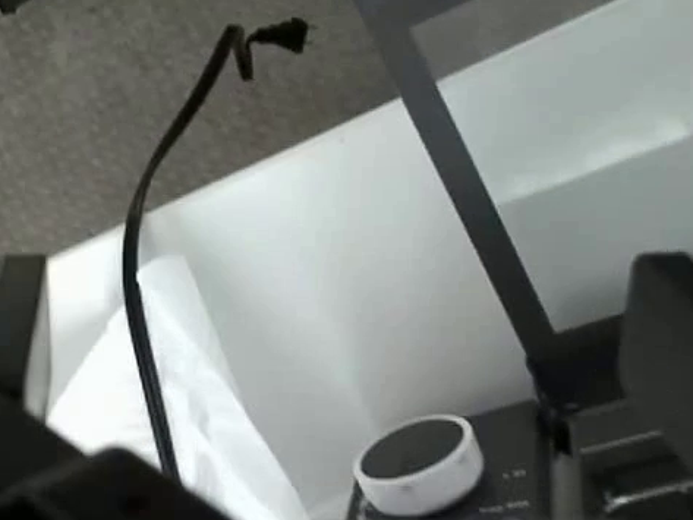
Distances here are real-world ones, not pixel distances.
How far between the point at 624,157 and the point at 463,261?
72mm

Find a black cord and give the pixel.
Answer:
(134, 249)

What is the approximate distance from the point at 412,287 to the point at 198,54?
0.833 m

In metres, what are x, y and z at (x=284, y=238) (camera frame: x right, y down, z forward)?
(-0.026, -0.009, 0.456)

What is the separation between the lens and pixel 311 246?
455 mm

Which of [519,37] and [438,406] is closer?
[519,37]

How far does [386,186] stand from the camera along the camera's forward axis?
441 mm

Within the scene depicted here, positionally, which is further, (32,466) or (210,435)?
(210,435)

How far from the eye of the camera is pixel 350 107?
1.213 metres

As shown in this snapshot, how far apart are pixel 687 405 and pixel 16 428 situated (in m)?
0.090

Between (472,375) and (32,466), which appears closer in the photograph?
(32,466)

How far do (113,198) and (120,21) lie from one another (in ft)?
0.733

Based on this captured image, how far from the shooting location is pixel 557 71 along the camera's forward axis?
0.415 metres

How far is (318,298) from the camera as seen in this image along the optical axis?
462mm

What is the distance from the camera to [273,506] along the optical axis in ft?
1.352

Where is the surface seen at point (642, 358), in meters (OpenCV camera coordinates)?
(0.041, 0.014, 0.166)

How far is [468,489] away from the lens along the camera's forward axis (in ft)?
1.345

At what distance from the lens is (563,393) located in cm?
43.7
